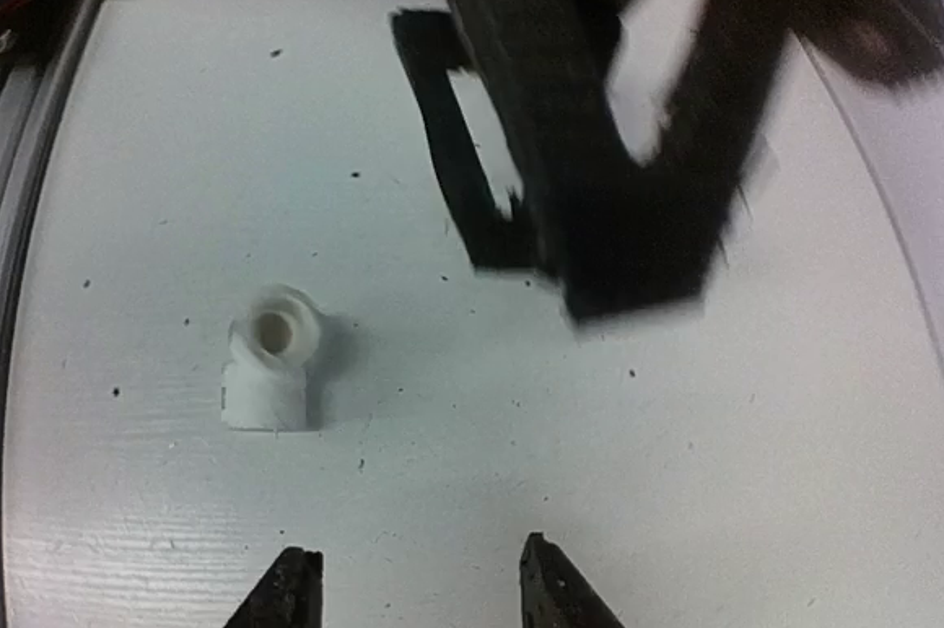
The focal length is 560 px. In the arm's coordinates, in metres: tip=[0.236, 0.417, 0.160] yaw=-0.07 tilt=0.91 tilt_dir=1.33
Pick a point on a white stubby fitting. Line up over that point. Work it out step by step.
White stubby fitting: pixel (275, 342)
Going straight down, the gripper lands at: (347, 546)
Gap right in the picture ≈ -0.037 m
Gap up in the picture ≈ 0.090 m
Picture right, in the arm's axes = (cos(yaw), sin(yaw)) = (cos(-0.07), sin(-0.07)) = (0.998, -0.070)
Picture up, in the arm's axes = (-sin(yaw), cos(yaw)) = (0.070, 0.998)
Move = gap right · picture right + gap up · picture up = -0.037 · (0.998, -0.070) + 0.090 · (0.070, 0.998) = (-0.031, 0.092) m
Target = tip + move = (0.236, 0.417) + (-0.031, 0.092) = (0.205, 0.509) m
Distance to move = √((-0.031)² + 0.092²) = 0.097 m
Lined up already (within 0.02 m)? 0.097 ≥ 0.02, so no
